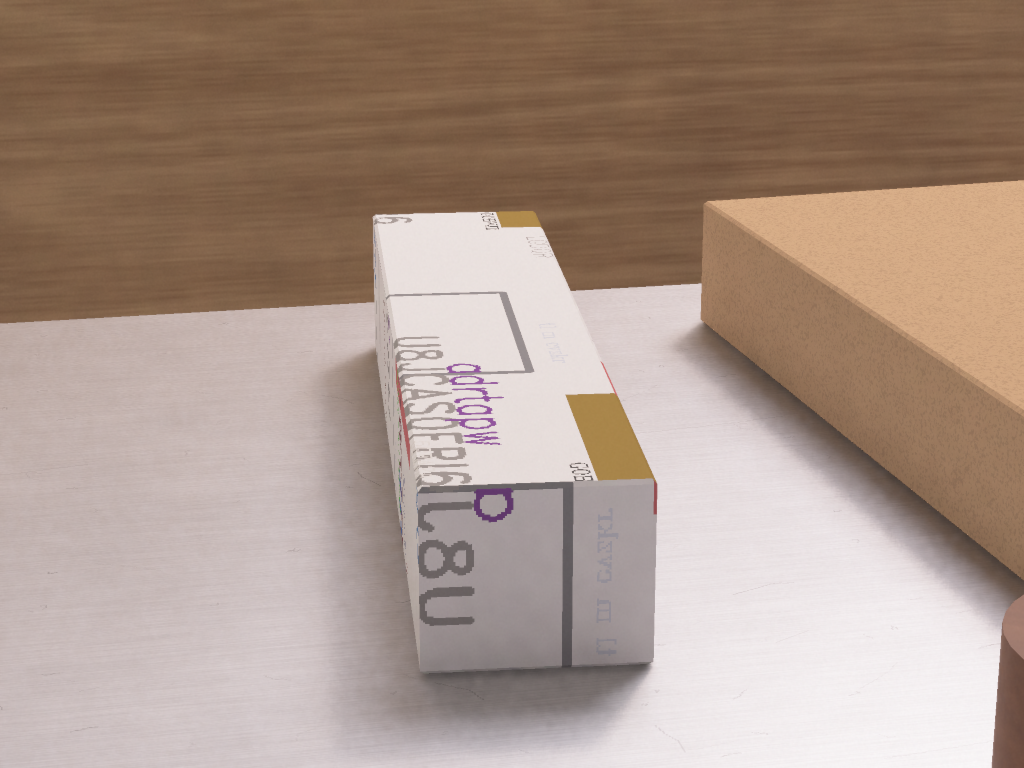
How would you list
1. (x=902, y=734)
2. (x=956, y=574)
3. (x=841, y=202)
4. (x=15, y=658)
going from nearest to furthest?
(x=902, y=734), (x=15, y=658), (x=956, y=574), (x=841, y=202)

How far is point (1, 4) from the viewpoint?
82.8 cm

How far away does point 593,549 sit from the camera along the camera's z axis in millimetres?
397

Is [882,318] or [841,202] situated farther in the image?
[841,202]

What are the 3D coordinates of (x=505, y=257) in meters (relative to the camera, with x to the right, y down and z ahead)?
(-0.002, -0.030, 0.538)

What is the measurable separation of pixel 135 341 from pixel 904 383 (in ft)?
0.703

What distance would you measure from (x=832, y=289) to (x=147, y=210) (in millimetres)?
406

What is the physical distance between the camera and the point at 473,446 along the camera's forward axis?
41.1 cm

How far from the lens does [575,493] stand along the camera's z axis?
39.4 centimetres

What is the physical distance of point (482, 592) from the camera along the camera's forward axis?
0.398m

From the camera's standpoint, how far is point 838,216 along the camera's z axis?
0.584 meters

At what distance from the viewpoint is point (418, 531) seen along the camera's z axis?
393 mm

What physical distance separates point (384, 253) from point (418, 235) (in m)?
0.019

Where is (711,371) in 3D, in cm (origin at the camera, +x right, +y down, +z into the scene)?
(5.1, -0.3, 57.0)

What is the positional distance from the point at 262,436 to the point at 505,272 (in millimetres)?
68

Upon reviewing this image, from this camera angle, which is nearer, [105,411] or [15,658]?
[15,658]

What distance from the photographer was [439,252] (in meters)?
0.542

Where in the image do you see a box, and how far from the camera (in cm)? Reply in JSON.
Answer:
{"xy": [508, 453], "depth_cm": 40.7}
